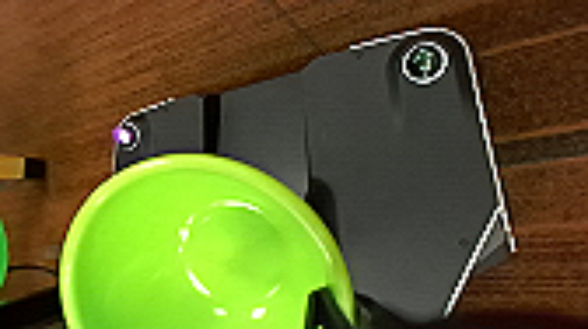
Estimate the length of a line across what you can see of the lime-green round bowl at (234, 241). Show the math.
Physical size ≈ 11.4 cm
Opposite edges: (68, 241), (330, 241)
Apparent size = 330 - 68 = 262 px
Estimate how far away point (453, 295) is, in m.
0.358
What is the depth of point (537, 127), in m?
0.454
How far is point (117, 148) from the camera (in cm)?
65.8
